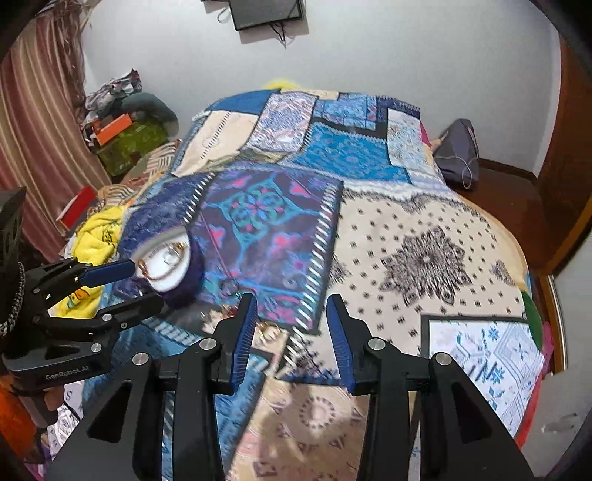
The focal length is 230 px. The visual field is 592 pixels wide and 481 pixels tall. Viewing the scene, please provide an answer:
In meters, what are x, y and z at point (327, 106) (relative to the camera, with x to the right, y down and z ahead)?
(0.123, -0.435, 0.616)

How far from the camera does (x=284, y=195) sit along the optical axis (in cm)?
31.0

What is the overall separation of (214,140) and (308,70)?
0.957 m

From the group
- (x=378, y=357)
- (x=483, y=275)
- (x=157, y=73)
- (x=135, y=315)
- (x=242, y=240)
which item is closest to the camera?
(x=378, y=357)

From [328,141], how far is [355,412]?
593 mm

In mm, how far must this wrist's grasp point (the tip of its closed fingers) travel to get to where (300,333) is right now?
95

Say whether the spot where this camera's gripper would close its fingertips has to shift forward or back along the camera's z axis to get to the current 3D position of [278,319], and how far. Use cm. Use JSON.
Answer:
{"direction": "forward", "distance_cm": 9.2}

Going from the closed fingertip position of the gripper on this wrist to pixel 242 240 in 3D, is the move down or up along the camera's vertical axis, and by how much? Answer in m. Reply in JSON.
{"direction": "up", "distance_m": 0.042}

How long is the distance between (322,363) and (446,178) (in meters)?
1.343

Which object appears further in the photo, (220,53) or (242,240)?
(220,53)

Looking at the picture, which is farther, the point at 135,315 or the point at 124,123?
the point at 124,123

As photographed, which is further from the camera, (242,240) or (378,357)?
(242,240)

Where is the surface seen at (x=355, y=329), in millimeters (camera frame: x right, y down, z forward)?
(28, 35, 88)

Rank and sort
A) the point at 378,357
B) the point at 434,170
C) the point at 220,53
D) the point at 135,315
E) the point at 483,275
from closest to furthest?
the point at 378,357
the point at 135,315
the point at 483,275
the point at 434,170
the point at 220,53

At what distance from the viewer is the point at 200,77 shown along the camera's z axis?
119.3 cm

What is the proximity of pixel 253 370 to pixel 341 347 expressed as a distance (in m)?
0.135

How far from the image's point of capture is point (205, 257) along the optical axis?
0.280 m

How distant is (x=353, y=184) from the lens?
35.8 centimetres

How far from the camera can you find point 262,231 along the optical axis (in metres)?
0.281

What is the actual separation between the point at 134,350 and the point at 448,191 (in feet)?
1.817

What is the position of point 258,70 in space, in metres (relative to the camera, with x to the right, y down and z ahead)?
(-0.187, -1.108, 1.132)

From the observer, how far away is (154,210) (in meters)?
0.334

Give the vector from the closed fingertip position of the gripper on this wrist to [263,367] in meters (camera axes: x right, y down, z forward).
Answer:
(-0.024, 0.076, 0.058)

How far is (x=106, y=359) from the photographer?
9.0 cm

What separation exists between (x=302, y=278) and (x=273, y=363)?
97 millimetres

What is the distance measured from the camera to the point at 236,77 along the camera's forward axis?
1.185 m

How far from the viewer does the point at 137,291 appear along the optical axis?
24.8 cm
